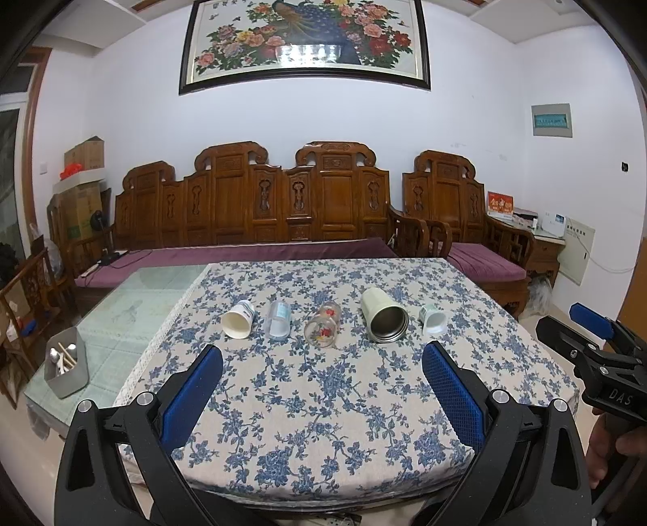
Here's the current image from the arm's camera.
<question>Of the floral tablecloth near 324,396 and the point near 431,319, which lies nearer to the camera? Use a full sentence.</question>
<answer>Between the floral tablecloth near 324,396 and the point near 431,319, the lens is nearest to the floral tablecloth.</answer>
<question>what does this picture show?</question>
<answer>a row of cups and containers on a cloth-covered table in a living room, with gripper jaws in the foreground.</answer>
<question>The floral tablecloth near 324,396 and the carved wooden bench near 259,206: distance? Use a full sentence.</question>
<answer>As the crow flies, the floral tablecloth near 324,396 to the carved wooden bench near 259,206 is 1.387m.</answer>
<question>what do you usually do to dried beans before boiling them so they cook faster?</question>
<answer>soak them in water</answer>
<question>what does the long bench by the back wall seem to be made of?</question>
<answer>it looks like carved brown wood.</answer>
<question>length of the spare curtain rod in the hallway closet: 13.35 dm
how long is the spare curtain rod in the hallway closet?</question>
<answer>13.35 dm</answer>
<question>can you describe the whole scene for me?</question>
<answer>it's a living room with white walls, carved wooden seating with purple cushions, and a big framed picture of flowers and a bird on the wall. in front is a table with a blue and white floral cloth and a row of cups and similar containers on it. dark gripper jaws with blue pads reach in from the bottom and right.</answer>
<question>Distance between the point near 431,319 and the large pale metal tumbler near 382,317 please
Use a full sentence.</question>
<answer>The distance of the point near 431,319 from the large pale metal tumbler near 382,317 is about 0.127m.</answer>
